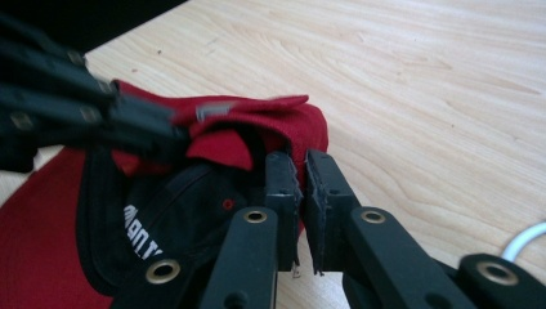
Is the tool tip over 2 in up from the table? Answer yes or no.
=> Yes.
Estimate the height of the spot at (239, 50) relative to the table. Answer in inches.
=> Approx. 0.0 in.
